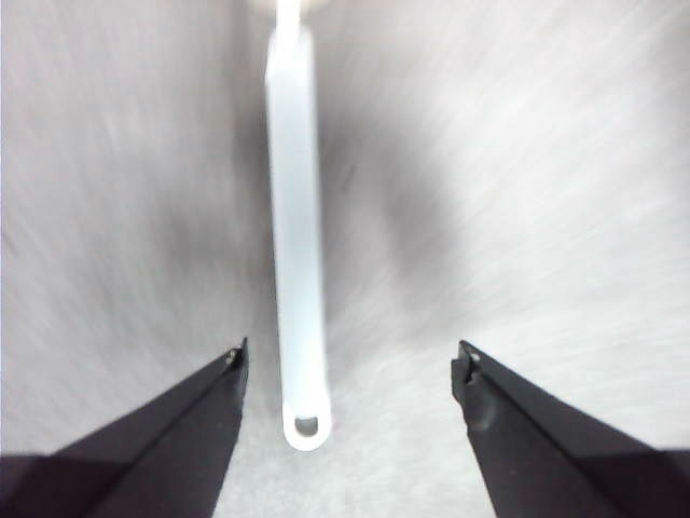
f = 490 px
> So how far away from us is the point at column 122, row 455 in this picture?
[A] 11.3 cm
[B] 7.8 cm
B
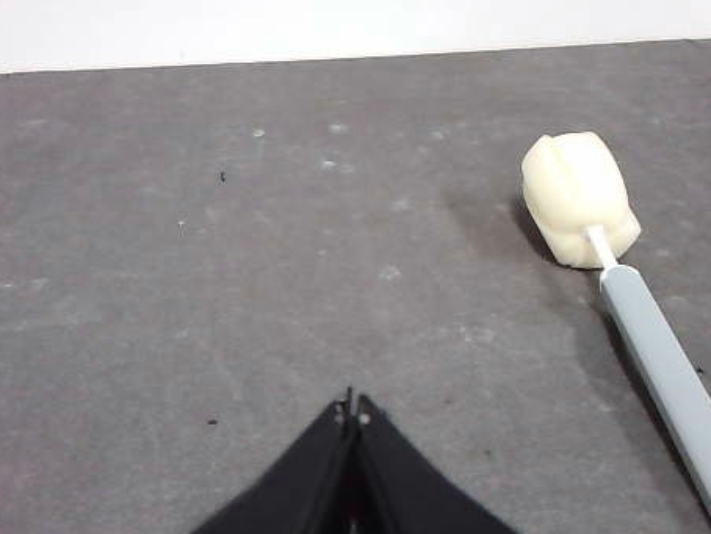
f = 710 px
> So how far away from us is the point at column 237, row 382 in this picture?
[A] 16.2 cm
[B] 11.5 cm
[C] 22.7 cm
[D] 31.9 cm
D
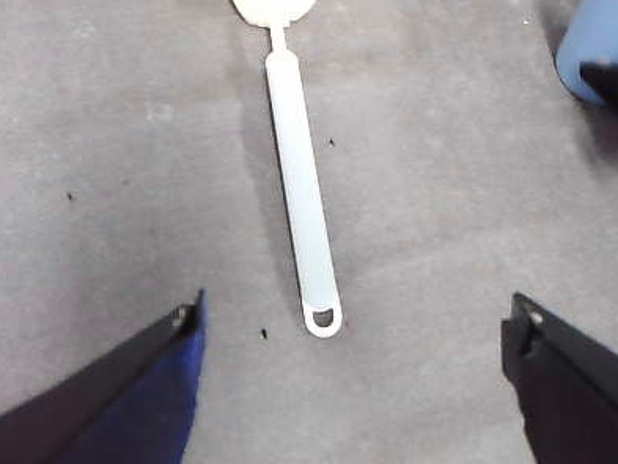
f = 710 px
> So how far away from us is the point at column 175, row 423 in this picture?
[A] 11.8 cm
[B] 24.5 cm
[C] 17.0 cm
A
